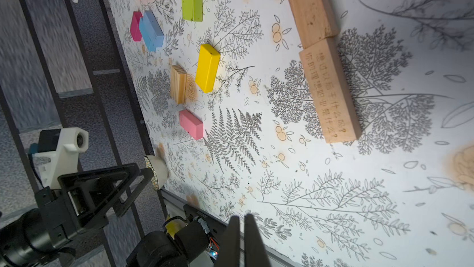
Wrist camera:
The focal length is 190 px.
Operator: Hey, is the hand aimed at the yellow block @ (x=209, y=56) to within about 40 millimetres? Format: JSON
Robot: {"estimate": false}
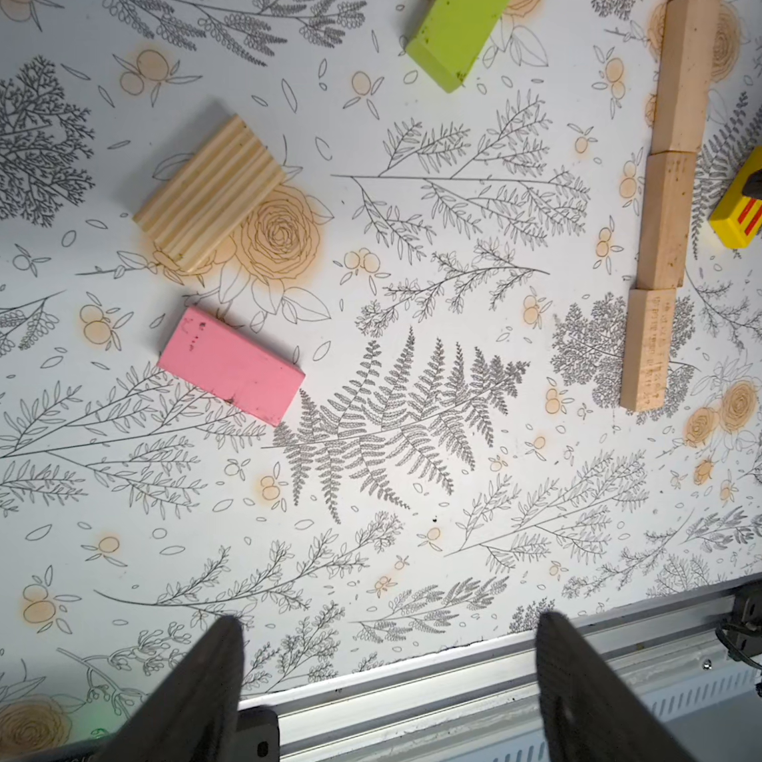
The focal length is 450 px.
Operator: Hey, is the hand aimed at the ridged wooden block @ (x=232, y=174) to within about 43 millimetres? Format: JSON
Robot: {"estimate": false}
